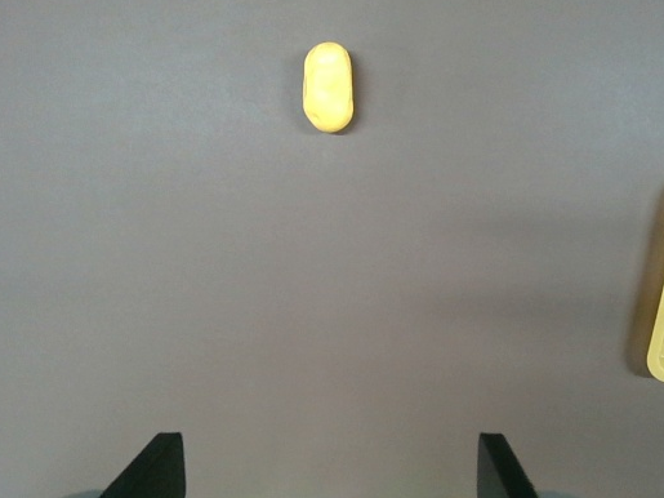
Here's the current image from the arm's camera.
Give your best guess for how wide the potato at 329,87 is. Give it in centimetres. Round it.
5 cm

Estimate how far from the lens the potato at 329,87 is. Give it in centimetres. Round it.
51 cm

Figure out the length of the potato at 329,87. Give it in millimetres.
88 mm

